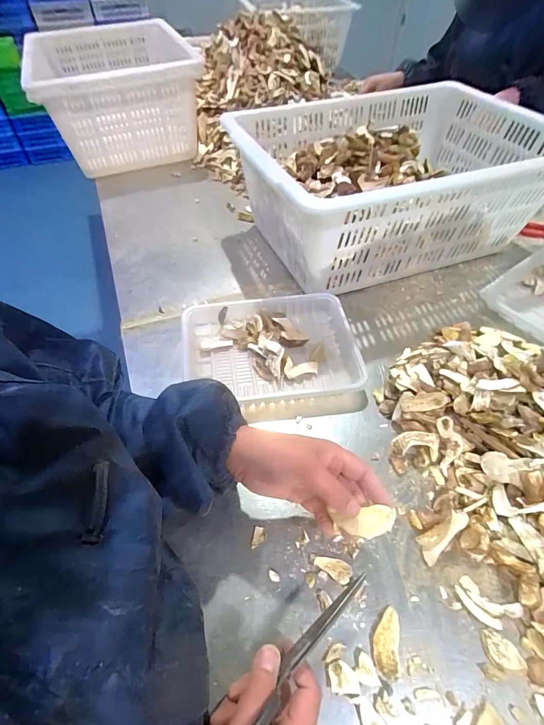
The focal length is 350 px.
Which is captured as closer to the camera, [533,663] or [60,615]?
[60,615]

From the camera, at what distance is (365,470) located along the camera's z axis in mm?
331

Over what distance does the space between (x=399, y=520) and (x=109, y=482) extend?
0.325 metres

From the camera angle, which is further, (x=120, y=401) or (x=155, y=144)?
(x=155, y=144)

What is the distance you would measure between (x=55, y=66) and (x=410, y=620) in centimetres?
155.4

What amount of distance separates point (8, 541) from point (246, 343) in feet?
1.368

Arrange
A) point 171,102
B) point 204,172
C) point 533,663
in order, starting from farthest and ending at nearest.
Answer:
point 204,172 → point 171,102 → point 533,663

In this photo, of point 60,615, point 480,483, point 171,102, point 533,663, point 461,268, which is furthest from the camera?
point 171,102

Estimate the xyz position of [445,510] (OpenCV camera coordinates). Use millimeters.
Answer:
(199, 174, 381)

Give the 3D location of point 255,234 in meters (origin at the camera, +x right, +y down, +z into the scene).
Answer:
(-0.036, -0.262, 0.785)

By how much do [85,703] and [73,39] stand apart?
164.1cm

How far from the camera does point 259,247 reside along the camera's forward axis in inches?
29.57

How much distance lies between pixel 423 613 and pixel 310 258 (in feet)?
1.612

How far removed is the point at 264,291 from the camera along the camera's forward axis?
667 millimetres

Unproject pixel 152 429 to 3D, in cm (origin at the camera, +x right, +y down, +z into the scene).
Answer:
(-11.3, 6.7, 31.6)

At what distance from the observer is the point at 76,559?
0.176 m

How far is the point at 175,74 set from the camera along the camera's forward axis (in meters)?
0.868

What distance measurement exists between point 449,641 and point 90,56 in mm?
1703

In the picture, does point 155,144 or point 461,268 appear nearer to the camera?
point 461,268

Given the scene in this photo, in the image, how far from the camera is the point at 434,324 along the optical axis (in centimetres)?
61.0

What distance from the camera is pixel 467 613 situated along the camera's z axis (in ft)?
1.064

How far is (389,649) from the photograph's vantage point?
0.296 m

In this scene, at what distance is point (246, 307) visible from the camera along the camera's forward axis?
588 millimetres
